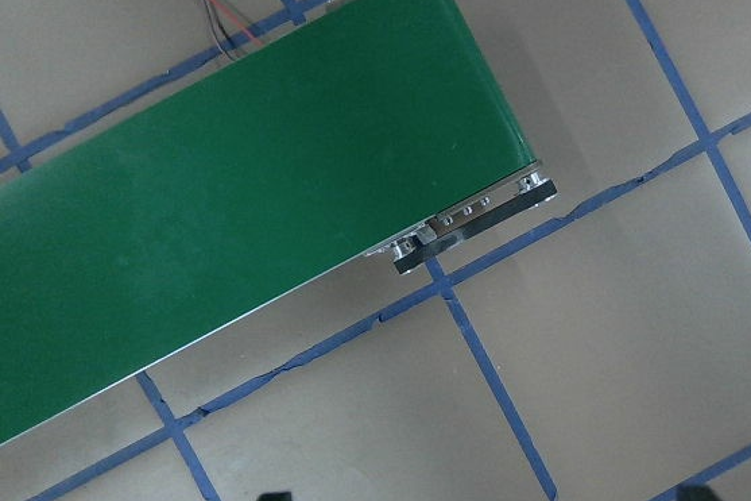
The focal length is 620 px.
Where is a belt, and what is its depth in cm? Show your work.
Location: (228, 208)
Endpoints: (168, 98), (269, 299)
Size in the image = √((269 − 168)² + (299 − 98)²) = 225 px
True size ≈ 13.9 cm
Distance from the camera = focal length × true size / size in the image = 620 × 13.9 / 225 = 38.3 cm
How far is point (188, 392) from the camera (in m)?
0.469
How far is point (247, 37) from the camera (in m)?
0.454
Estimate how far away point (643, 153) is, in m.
0.482
